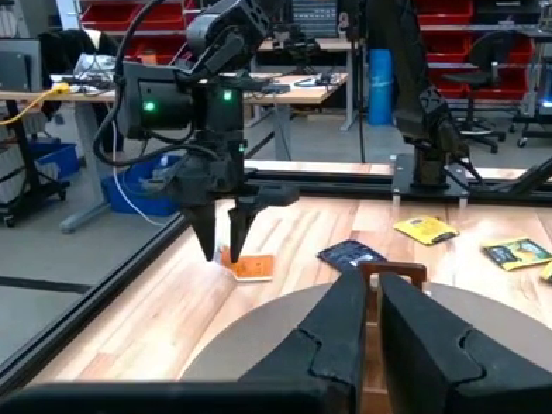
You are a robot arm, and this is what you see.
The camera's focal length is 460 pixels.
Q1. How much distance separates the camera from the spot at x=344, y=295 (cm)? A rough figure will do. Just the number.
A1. 9

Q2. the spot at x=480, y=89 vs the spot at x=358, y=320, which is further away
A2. spot at x=480, y=89

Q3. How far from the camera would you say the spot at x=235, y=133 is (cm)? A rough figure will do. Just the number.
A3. 52

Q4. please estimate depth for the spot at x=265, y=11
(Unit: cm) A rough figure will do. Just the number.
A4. 51

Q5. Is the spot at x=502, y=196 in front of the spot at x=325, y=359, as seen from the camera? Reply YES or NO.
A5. NO

